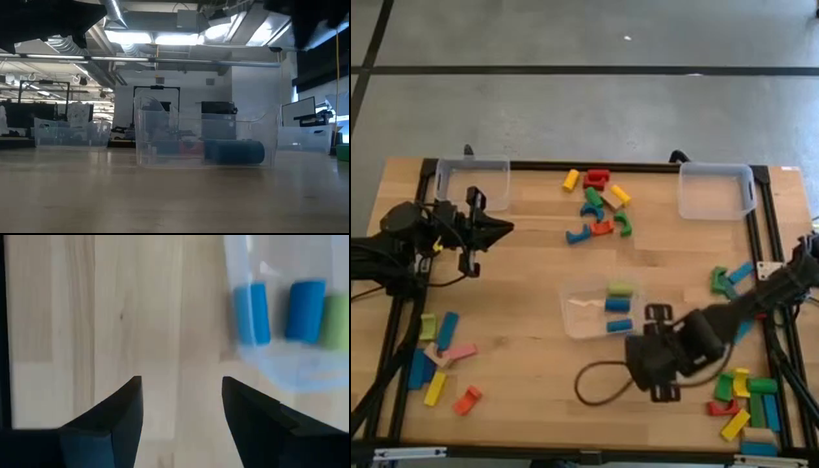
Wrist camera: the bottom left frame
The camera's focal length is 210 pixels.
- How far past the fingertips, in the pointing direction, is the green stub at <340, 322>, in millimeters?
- 116 millimeters
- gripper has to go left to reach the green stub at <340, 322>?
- no
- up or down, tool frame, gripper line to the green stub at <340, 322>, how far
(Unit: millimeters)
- up by 9 millimeters
